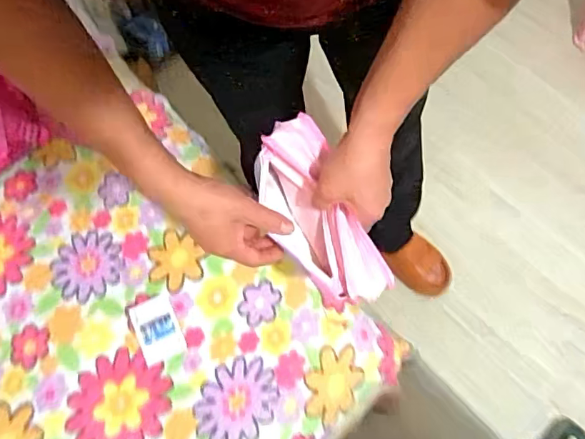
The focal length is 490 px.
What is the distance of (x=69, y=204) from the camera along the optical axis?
798mm

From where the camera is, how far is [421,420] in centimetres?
95.7

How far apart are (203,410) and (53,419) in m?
0.192

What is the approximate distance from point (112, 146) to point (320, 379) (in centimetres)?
42.5

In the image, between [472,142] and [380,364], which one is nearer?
[380,364]

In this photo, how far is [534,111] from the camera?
4.436ft

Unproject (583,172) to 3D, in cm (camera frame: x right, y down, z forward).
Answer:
(80.1, -12.9, 129.0)

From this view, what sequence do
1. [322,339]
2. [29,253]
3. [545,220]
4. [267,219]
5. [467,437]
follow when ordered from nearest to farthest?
[267,219], [322,339], [29,253], [467,437], [545,220]

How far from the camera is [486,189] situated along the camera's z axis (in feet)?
4.251

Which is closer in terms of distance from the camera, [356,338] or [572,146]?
[356,338]

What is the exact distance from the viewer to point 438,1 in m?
0.338

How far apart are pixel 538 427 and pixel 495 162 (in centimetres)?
67.6

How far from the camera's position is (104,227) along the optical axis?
77.2 centimetres

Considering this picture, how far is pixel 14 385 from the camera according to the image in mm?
682

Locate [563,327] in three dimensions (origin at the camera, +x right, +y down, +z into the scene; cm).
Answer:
(63.6, 25.4, 110.4)

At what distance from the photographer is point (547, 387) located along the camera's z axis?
1040 mm

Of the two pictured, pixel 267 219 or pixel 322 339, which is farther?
pixel 322 339

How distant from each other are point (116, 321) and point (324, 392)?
1.013 feet

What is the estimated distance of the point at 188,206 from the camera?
0.439 meters

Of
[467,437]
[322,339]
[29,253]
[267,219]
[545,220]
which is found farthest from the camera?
[545,220]

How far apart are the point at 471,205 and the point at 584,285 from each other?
13.19 inches

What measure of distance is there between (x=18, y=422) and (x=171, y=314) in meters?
0.227

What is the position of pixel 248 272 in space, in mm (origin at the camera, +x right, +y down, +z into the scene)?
(-64, 78, 733)
